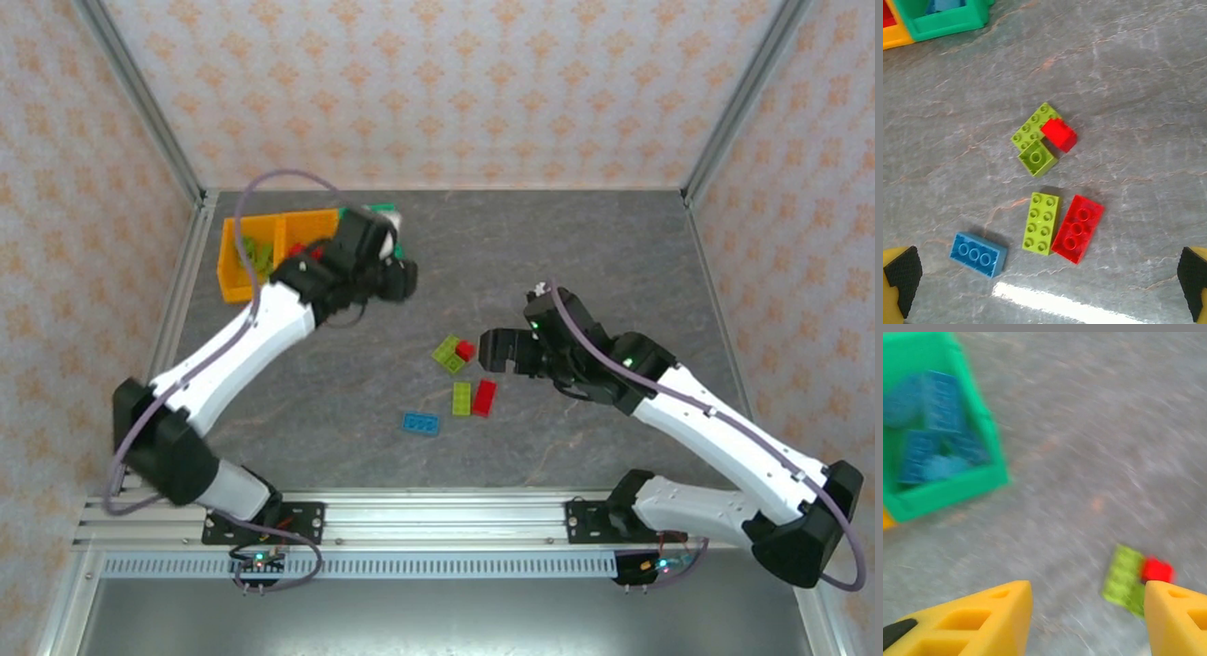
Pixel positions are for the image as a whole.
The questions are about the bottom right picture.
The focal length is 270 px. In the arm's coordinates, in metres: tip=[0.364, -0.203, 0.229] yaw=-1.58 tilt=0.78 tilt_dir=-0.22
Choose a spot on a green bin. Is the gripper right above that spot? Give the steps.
Green bin: at (952, 491)
Spot straight below the gripper: (1051, 584)
Error right in the image: about -0.106 m
Error up in the image: about 0.092 m
Image right, in the arm's axes = (cos(yaw), sin(yaw)) = (cos(-1.58), sin(-1.58)) = (-0.009, -1.000)
Image up, in the arm's axes = (-sin(yaw), cos(yaw)) = (1.000, -0.009)
Move = error right * image right + error up * image up = -0.106 * (-0.009, -1.000) + 0.092 * (1.000, -0.009) = (0.093, 0.105) m
Target = tip + move = (0.364, -0.203) + (0.093, 0.105) = (0.457, -0.098) m
Distance to move = sqrt(0.093^2 + 0.105^2) = 0.140 m
Lined up (within 0.02 m)? 0.140 >= 0.02, so no
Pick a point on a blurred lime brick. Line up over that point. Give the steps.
Blurred lime brick: at (1125, 578)
Spot straight below the gripper: (1051, 584)
Error right in the image: about 0.083 m
Error up in the image: about 0.005 m
Image right, in the arm's axes = (cos(yaw), sin(yaw)) = (cos(-1.58), sin(-1.58)) = (-0.009, -1.000)
Image up, in the arm's axes = (-sin(yaw), cos(yaw)) = (1.000, -0.009)
Move = error right * image right + error up * image up = 0.083 * (-0.009, -1.000) + 0.005 * (1.000, -0.009) = (0.004, -0.083) m
Target = tip + move = (0.364, -0.203) + (0.004, -0.083) = (0.368, -0.286) m
Distance to move = sqrt(0.004^2 + (-0.083)^2) = 0.083 m
Lined up already (within 0.02 m)? 0.083 >= 0.02, so no
